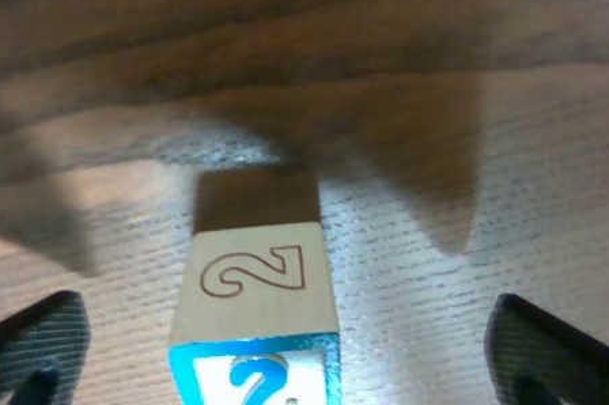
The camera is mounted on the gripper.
Input: How far away is the block seen at (254, 345) from the hand's fingertips, in inches? Return JSON.
Output: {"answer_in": 0.9}
